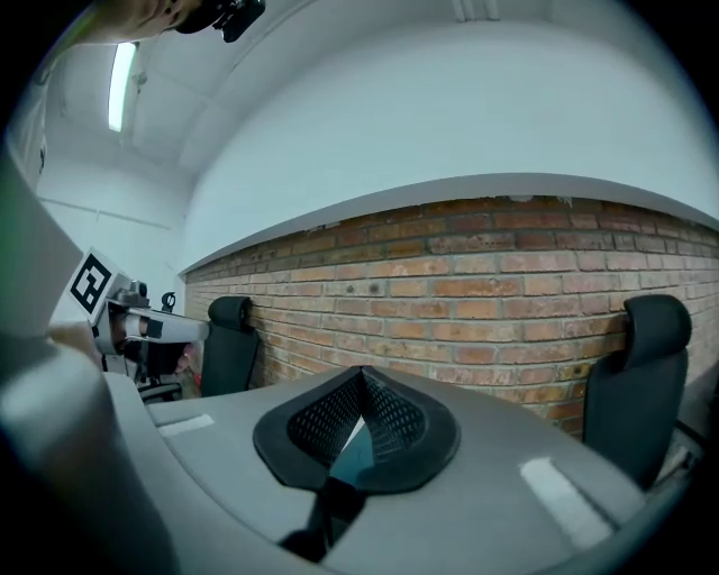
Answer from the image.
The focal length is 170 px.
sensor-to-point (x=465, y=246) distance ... 40.1 centimetres
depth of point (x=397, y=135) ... 36.5 centimetres
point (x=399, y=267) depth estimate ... 48.2 centimetres
